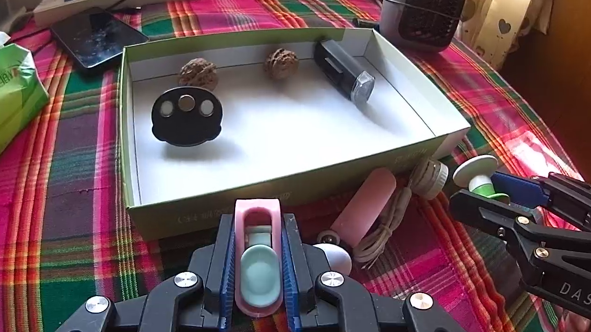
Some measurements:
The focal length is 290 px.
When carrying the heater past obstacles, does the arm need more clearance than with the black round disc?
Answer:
Yes.
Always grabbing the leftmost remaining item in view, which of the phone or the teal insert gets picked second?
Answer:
The teal insert.
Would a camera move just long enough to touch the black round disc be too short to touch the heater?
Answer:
Yes.
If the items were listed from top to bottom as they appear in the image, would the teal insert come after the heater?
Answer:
Yes.
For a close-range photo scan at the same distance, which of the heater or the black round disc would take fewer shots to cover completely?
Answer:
The black round disc.
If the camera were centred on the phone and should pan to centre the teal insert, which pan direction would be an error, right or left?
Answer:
Left.
